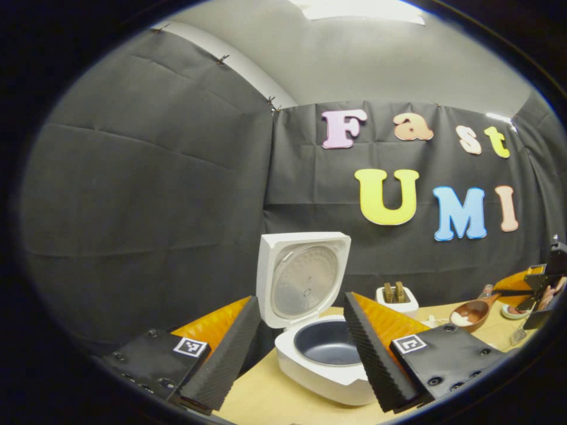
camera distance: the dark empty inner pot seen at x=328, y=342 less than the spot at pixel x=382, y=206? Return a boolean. True
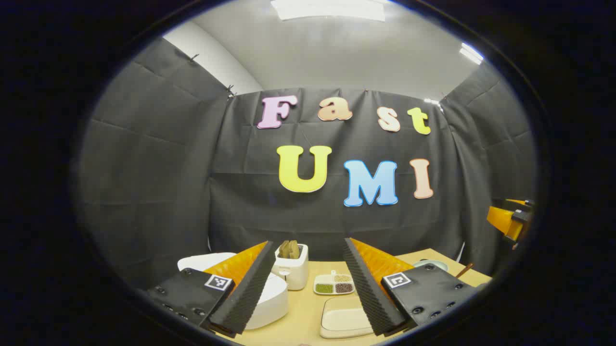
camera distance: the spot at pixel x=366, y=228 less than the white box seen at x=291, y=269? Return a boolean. False
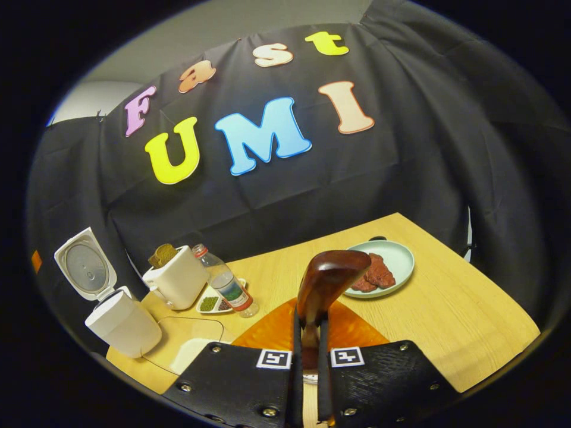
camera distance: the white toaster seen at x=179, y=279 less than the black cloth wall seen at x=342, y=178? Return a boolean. True
